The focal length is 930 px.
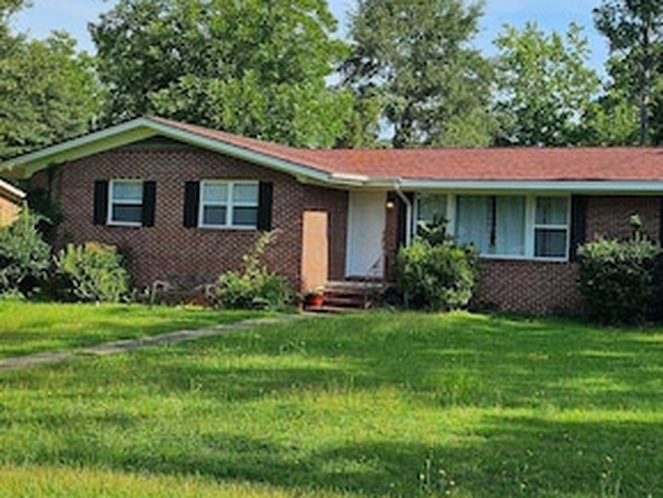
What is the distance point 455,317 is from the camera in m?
17.0

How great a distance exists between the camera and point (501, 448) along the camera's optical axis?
6.75m

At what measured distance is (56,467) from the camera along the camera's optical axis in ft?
21.2

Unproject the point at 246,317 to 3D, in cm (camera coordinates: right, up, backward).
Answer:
(-150, -124, -1713)

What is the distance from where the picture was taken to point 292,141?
38233 mm

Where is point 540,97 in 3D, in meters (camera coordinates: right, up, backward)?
(9.97, 7.24, -43.20)

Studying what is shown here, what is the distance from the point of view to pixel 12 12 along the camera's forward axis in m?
15.6

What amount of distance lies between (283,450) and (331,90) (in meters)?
39.6

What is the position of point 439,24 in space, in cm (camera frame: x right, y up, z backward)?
(570, 1182, -4802)

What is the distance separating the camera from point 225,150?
19.5 meters

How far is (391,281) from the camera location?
19830 mm

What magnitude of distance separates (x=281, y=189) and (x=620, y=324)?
24.2ft

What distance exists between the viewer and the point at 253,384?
31.9 feet

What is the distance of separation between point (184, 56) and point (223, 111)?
11.8 feet

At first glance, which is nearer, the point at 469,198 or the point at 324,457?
the point at 324,457

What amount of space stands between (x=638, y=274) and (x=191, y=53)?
26597mm

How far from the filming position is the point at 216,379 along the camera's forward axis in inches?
397

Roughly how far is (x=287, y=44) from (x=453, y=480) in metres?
35.2

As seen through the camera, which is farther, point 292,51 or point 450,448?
point 292,51

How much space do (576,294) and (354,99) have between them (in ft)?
87.2

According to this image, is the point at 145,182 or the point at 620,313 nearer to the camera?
the point at 620,313

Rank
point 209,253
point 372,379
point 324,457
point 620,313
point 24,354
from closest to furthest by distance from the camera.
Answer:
point 324,457, point 372,379, point 24,354, point 620,313, point 209,253

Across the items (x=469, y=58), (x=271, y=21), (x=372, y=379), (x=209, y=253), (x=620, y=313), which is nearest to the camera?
(x=372, y=379)
